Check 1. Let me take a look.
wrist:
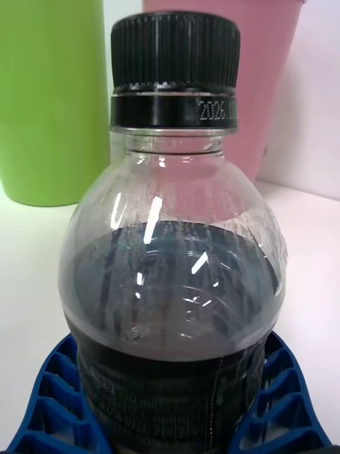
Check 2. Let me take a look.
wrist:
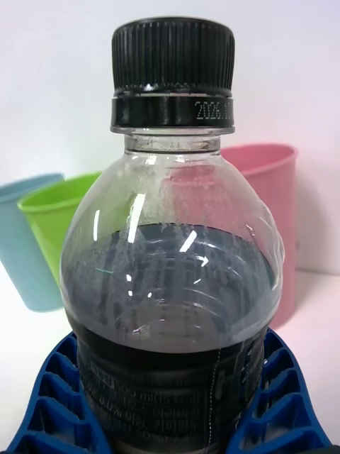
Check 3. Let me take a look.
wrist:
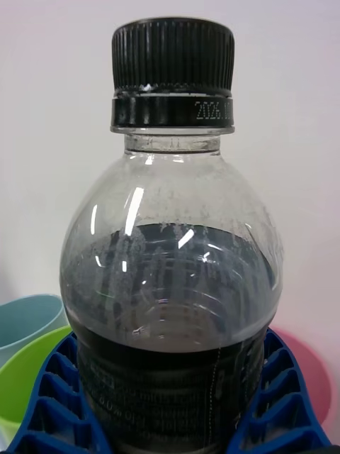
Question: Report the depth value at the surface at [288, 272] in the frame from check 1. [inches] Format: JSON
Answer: {"answer_in": 10.9}

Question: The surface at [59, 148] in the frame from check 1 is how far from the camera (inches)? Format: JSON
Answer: {"answer_in": 12.6}

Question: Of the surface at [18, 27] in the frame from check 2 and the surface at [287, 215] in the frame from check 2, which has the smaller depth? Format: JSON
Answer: {"answer": "surface at [287, 215] in the frame from check 2"}

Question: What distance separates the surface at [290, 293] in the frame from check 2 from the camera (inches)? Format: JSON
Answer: {"answer_in": 14.6}

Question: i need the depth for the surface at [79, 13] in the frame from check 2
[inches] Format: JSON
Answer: {"answer_in": 18.4}

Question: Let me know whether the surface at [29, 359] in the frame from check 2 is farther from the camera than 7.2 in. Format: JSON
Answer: {"answer": true}

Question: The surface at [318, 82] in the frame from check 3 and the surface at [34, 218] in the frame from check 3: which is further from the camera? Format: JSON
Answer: {"answer": "surface at [34, 218] in the frame from check 3"}

